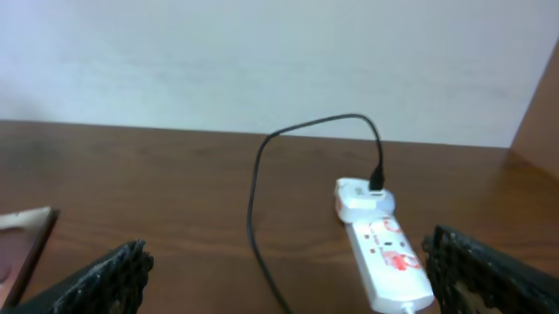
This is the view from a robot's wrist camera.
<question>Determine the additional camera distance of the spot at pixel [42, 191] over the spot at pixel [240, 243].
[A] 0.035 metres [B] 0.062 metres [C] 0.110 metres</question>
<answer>[B]</answer>
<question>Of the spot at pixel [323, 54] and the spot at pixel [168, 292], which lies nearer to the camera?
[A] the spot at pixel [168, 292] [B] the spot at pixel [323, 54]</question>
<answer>[A]</answer>
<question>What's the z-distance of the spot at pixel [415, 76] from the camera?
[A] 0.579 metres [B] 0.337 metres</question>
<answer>[A]</answer>
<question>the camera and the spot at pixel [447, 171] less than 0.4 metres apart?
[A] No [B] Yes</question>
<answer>[A]</answer>
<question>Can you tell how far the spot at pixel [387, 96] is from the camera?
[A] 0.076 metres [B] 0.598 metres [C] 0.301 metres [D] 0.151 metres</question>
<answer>[B]</answer>
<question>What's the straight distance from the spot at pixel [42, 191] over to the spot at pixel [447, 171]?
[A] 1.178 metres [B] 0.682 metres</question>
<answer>[B]</answer>
